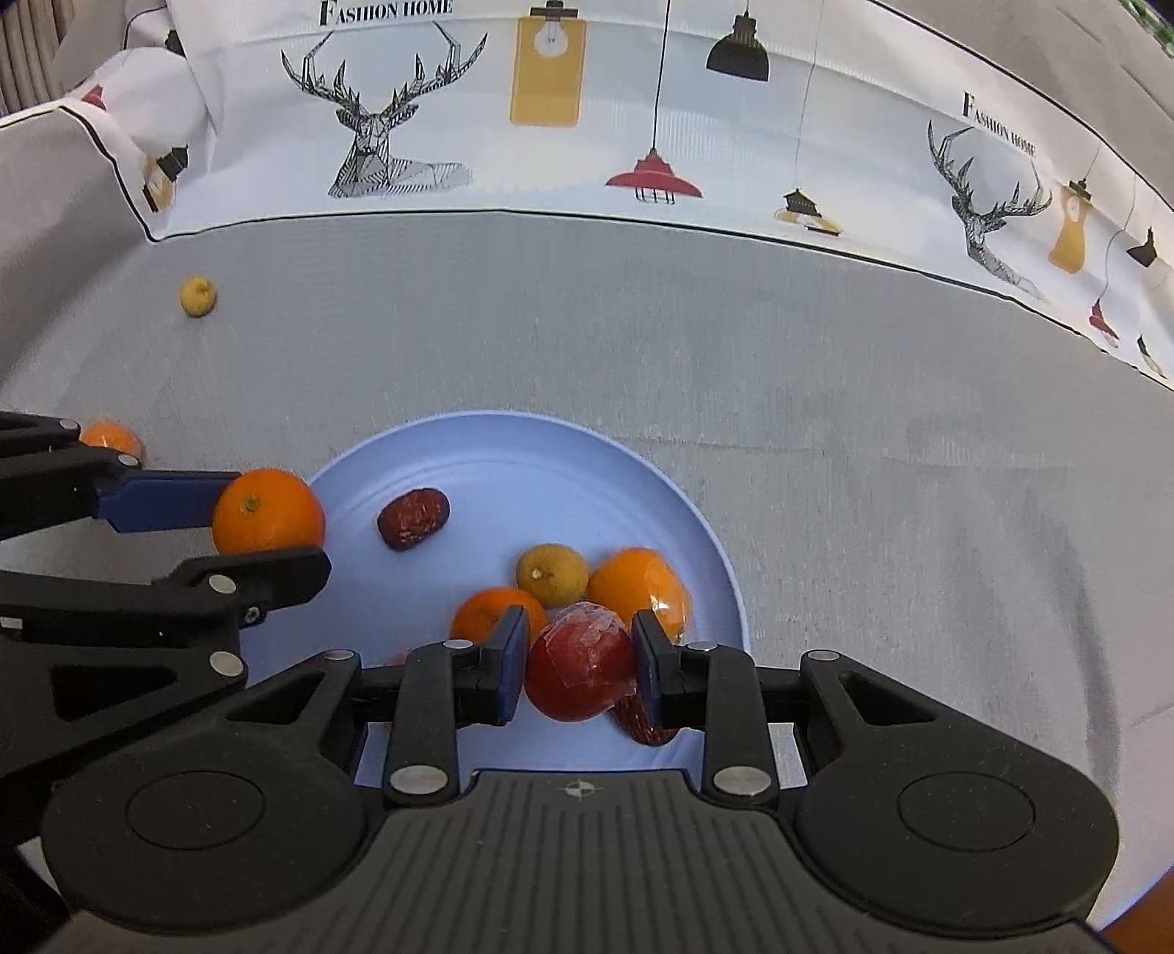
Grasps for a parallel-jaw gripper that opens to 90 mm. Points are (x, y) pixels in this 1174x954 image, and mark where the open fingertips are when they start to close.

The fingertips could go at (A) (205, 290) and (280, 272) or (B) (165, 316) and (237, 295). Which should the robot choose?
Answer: B

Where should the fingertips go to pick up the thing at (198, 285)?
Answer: [[175, 316], [227, 289]]

